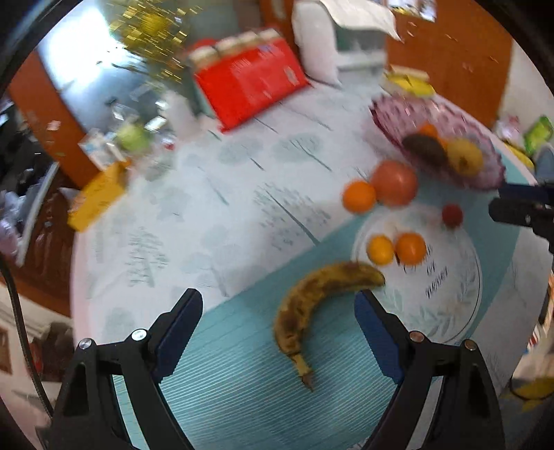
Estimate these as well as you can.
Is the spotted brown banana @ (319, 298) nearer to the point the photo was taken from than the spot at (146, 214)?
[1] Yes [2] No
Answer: 1
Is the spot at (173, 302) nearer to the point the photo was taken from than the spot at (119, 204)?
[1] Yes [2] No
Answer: 1
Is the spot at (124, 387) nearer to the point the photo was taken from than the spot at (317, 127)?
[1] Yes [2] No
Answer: 1
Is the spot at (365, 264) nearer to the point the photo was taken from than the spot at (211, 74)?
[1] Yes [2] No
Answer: 1
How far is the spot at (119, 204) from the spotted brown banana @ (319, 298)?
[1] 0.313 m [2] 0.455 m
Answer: 2
